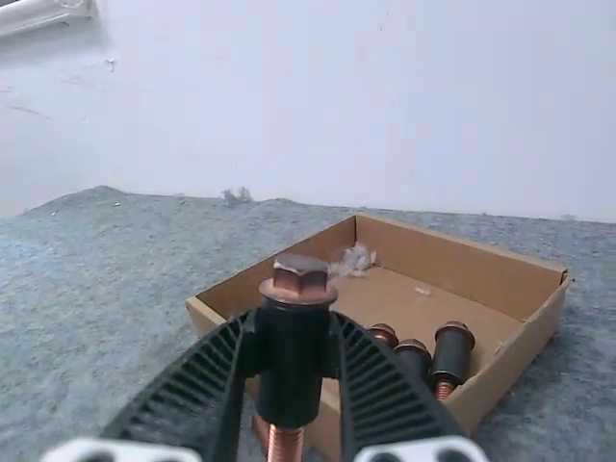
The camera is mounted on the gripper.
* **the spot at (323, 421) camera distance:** 0.180 m
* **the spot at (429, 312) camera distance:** 0.281 m
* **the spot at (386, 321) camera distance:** 0.278 m
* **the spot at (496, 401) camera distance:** 0.209 m
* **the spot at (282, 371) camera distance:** 0.115 m
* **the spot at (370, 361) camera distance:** 0.098 m
